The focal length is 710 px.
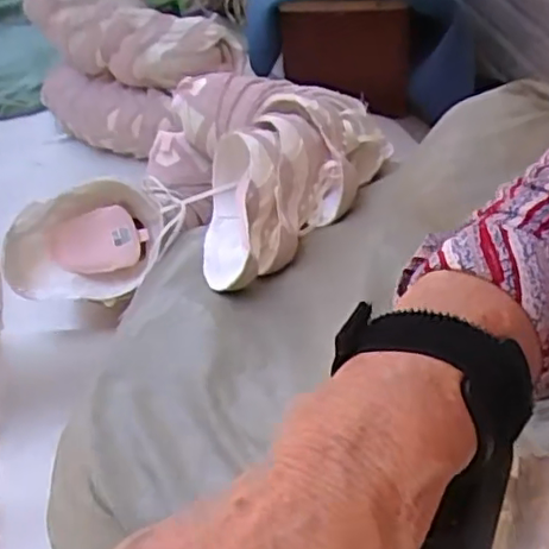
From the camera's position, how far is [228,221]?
916 mm

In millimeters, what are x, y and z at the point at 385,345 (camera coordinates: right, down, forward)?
(36, 23, 234)

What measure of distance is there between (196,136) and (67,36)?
57.6 cm

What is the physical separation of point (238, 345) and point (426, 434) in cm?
50.1

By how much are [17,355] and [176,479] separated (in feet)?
1.308

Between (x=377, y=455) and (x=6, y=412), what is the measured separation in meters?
0.782

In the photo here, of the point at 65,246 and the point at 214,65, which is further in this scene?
the point at 214,65

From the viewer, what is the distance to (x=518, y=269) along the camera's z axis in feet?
0.827

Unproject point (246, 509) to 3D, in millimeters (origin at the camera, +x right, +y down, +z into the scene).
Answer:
(-7, 62, 190)

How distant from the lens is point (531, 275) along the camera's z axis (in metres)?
0.252

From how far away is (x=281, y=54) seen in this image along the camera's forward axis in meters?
1.566

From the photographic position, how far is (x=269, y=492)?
0.194 meters

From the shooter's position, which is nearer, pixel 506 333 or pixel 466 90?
pixel 506 333

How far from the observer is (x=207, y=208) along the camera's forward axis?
1095mm

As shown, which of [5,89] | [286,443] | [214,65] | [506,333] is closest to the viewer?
[286,443]

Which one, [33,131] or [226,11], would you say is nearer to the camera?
[33,131]

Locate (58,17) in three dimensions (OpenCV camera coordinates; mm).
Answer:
(-446, -532, 1453)

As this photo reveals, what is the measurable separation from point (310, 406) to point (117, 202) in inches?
31.01

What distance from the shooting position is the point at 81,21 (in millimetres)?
1450

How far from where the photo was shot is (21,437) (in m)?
0.856

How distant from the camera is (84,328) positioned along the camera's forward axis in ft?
3.213

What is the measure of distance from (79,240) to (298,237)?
0.967 feet

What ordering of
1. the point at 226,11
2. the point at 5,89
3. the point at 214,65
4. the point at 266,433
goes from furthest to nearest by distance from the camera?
1. the point at 226,11
2. the point at 5,89
3. the point at 214,65
4. the point at 266,433
